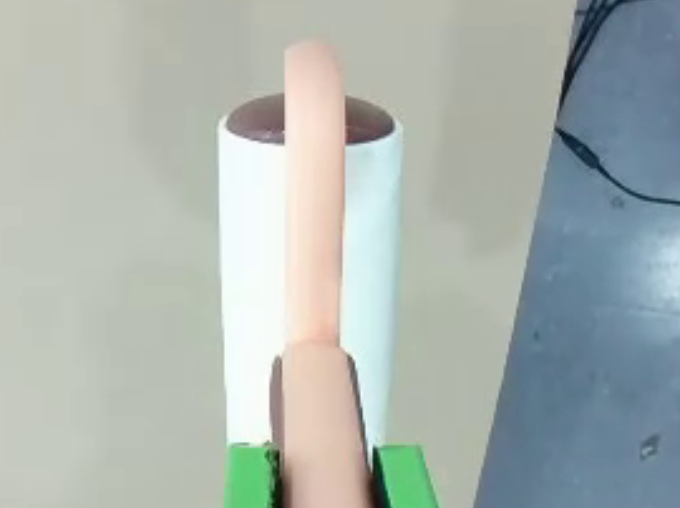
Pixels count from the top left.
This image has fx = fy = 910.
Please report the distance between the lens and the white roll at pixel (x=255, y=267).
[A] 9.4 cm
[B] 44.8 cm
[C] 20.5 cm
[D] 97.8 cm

C

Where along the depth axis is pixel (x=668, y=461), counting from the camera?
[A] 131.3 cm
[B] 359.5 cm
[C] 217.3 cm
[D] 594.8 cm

A

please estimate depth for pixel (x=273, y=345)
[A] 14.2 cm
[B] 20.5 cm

B

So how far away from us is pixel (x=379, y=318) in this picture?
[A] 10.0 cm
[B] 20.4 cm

B

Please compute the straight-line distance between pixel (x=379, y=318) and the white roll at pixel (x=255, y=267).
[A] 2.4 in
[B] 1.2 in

B

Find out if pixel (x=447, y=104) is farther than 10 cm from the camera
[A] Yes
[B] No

A

